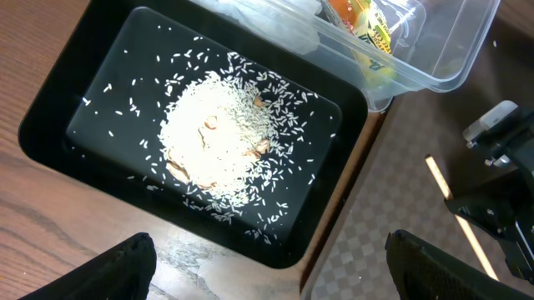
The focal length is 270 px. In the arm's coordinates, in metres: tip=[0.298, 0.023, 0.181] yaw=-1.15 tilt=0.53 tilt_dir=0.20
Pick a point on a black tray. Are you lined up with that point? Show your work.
Black tray: pixel (50, 108)
Where the gripper would land: (244, 192)
Gap right in the image ≈ -0.178 m
Gap up in the image ≈ 0.077 m
Image right, in the arm's axes = (cos(yaw), sin(yaw)) = (cos(-1.15), sin(-1.15)) = (0.408, -0.913)
Image up, in the arm's axes = (-sin(yaw), cos(yaw)) = (0.913, 0.408)
Move = gap right · image right + gap up · image up = -0.178 · (0.408, -0.913) + 0.077 · (0.913, 0.408) = (-0.002, 0.194) m
New position = tip + move = (0.298, 0.023) + (-0.002, 0.194) = (0.296, 0.217) m
Length of the move = √((-0.002)² + 0.194²) = 0.194 m
Lined up (within 0.02 m)? 0.194 ≥ 0.02, so no
